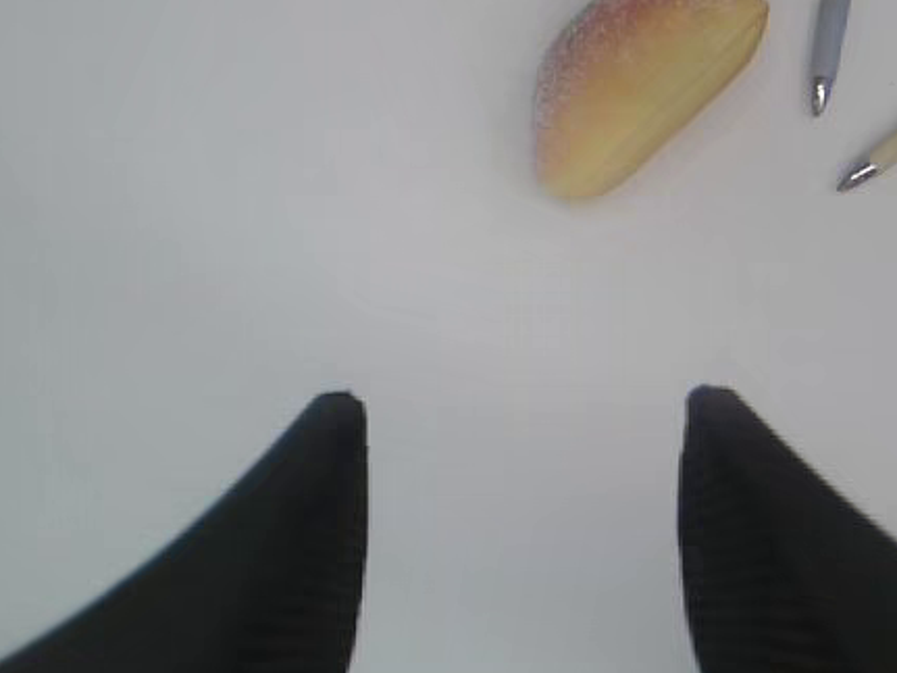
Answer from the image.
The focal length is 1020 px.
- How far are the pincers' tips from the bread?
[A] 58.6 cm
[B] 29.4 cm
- B
